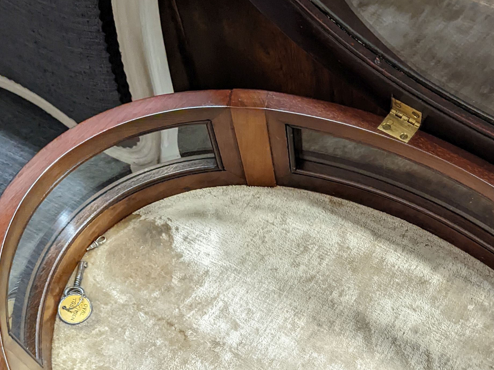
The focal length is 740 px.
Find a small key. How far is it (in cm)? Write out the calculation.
Pixel: (77, 294)
Endpoints: (68, 324), (100, 235)
Size in pixels = √((100 - 68)² + (324 - 235)²) = 95 px
Actual size ≈ 7.5 cm
Distance from the camera = focal length · actual size / size in pixels = 740 · 7.5 / 95 = 58.4 cm
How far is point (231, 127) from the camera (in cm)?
58.7
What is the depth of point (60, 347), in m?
0.566
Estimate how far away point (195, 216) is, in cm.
62.6
